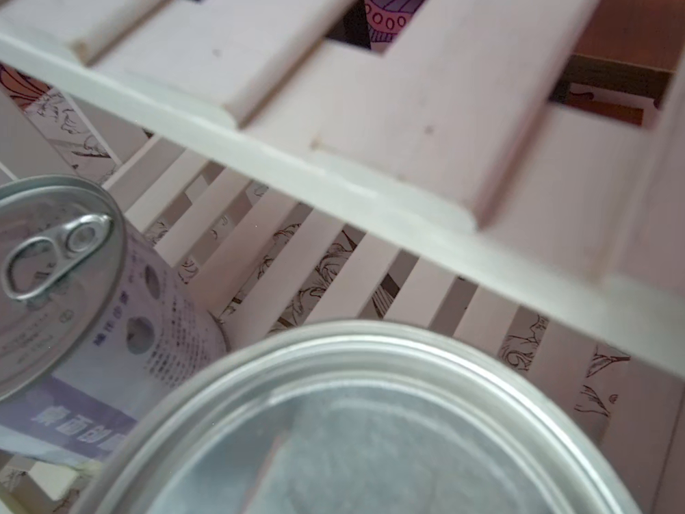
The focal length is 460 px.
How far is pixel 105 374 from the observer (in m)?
0.135

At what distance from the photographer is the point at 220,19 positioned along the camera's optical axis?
6.7cm

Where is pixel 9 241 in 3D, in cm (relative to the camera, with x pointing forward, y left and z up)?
(15.0, 10.2, 0.4)

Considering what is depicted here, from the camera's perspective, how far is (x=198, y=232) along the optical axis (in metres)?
0.251

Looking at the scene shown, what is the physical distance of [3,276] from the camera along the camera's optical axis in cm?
14.2

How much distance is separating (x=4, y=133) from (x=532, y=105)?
235 mm

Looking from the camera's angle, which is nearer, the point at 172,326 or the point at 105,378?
the point at 105,378

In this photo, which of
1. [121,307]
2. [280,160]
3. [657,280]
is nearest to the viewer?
[657,280]

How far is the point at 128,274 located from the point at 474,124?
12.0cm

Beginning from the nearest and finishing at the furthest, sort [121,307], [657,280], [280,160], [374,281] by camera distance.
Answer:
[657,280]
[280,160]
[121,307]
[374,281]

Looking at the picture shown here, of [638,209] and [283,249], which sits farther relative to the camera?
[283,249]

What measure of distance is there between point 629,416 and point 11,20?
0.201 meters

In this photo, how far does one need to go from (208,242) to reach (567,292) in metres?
0.234

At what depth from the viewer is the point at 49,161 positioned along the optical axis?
23.0 cm

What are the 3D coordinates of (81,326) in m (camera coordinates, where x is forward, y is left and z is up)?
(0.128, 0.068, -0.017)

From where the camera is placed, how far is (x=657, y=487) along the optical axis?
0.489 ft

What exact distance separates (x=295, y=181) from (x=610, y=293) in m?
0.036

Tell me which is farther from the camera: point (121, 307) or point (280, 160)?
point (121, 307)

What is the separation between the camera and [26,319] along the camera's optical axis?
0.134 meters

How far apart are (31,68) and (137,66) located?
0.031m

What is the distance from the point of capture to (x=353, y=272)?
0.709 ft

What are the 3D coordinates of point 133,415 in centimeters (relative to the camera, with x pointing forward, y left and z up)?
(15.2, 6.6, -4.7)

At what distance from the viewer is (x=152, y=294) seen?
0.489 feet
